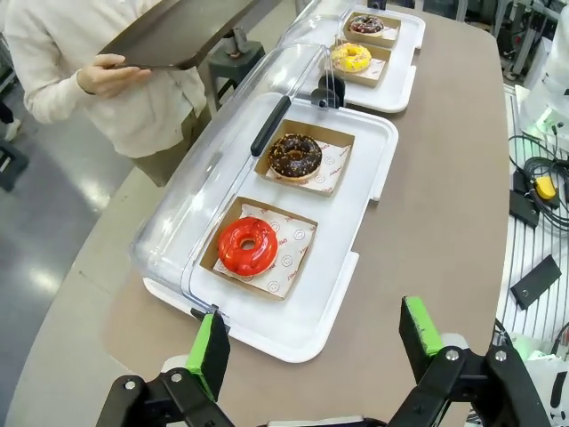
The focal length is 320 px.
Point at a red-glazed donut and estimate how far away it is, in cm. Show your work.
Pixel: (242, 261)
Endpoints: (224, 265), (272, 229)
Size in the image = sqrt((272 - 224)**2 + (265 - 229)**2) = 60 px
Actual size ~ 8.9 cm
Distance from the camera = focal length * actual size / size in the image = 320 * 8.9 / 60 = 47.5 cm
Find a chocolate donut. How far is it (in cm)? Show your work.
Pixel: (295, 156)
Endpoints: (268, 157), (321, 157)
Size in the image = 321 - 268 = 53 px
Actual size ~ 9.0 cm
Distance from the camera = focal length * actual size / size in the image = 320 * 9.0 / 53 = 54.3 cm
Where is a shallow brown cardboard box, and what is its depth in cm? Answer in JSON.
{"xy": [210, 264], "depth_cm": 48.3}
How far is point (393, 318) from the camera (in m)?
0.436
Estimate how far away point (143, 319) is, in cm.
46.9
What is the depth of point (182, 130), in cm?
83.4
